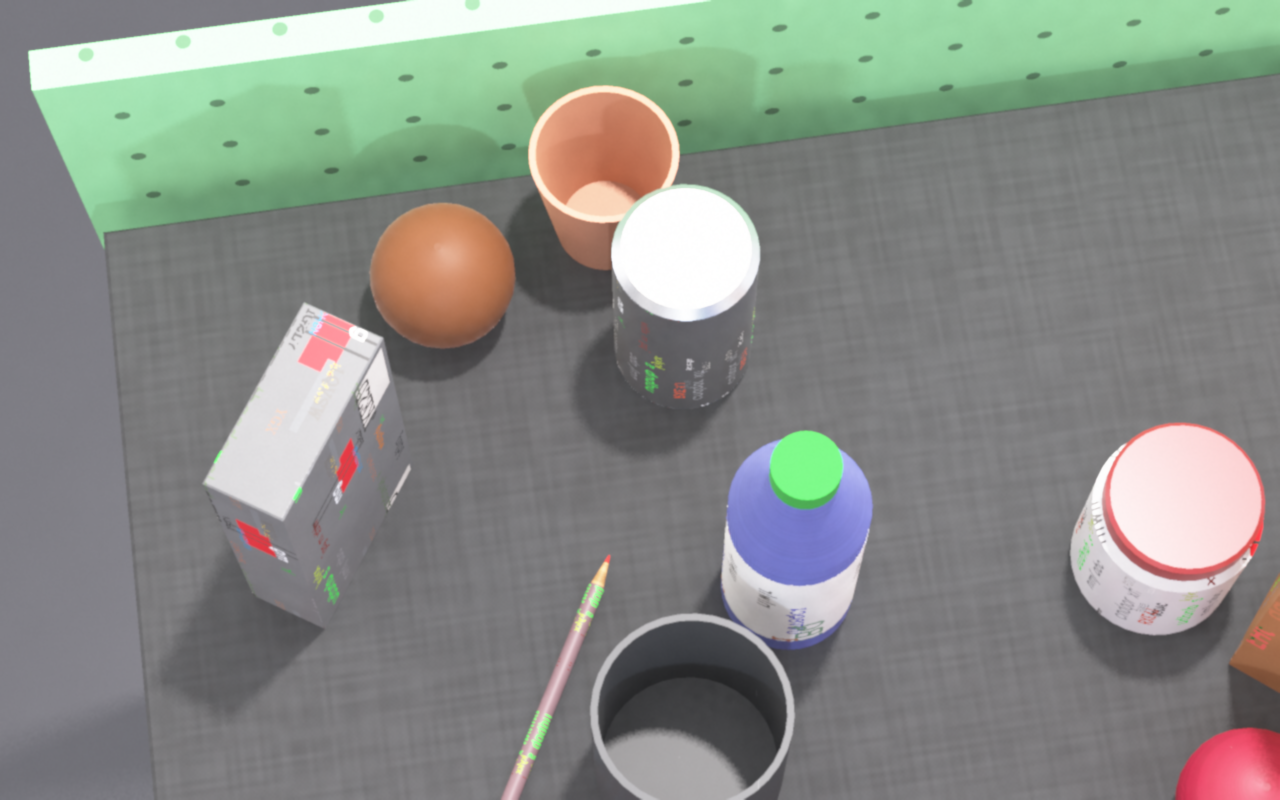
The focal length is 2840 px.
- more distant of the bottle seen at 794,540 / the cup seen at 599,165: cup
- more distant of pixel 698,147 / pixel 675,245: pixel 698,147
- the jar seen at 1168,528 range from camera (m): 1.2
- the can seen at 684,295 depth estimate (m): 1.3
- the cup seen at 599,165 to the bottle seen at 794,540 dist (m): 0.3
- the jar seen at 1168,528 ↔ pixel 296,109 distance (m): 0.5
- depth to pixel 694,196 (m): 1.3
